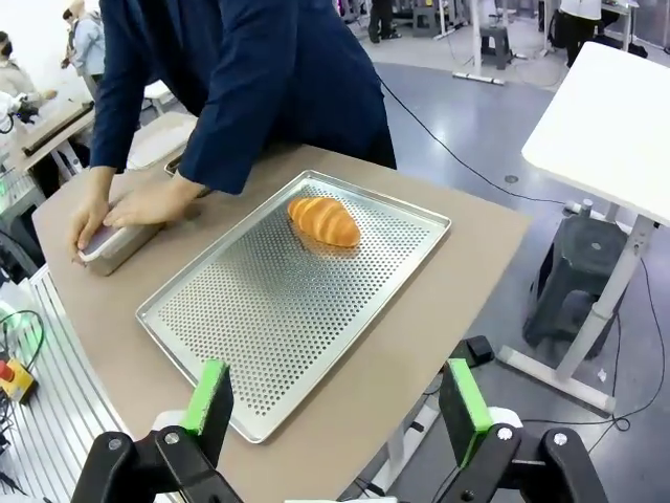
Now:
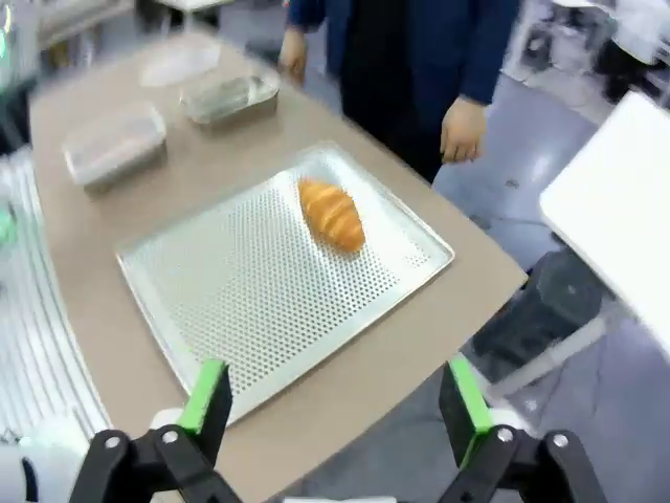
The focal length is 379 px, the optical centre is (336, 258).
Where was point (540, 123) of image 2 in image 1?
[520, 112]
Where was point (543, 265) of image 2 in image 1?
[562, 234]
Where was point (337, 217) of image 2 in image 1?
[329, 219]
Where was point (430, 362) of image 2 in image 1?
[456, 323]
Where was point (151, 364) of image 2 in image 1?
[181, 399]
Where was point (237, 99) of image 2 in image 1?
hidden
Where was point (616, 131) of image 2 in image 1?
[578, 77]
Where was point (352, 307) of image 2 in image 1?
[361, 299]
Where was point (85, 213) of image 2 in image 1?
[101, 288]
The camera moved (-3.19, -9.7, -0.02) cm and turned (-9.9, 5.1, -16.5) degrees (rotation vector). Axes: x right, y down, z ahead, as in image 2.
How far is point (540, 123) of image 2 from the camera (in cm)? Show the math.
Match in image 1: (520, 112)
Lens distortion: too large to triangulate
Depth by eye: about 241.9 cm
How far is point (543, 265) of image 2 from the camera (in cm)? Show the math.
Match in image 1: (562, 234)
Lens distortion: too large to triangulate
Depth by eye: about 113.9 cm
